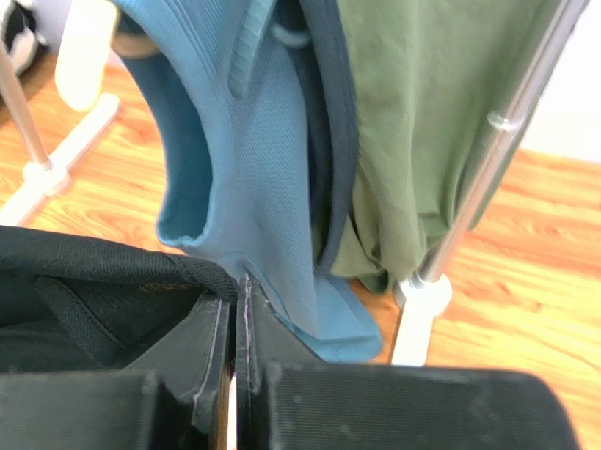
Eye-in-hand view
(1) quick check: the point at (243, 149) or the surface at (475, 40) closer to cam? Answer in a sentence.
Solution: Weighing the point at (243, 149) against the surface at (475, 40) for camera distance, the nearer is the point at (243, 149).
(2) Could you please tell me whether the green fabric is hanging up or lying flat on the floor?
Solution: Hanging up
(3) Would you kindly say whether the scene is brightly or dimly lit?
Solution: Brightly lit
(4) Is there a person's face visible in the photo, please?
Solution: No, there isn't
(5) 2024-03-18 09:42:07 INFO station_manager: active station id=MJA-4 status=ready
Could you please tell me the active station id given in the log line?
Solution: MJA-4
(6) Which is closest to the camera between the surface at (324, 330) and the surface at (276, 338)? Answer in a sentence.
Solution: Out of the surface at (324, 330) and the surface at (276, 338), closest to the camera is the surface at (276, 338).
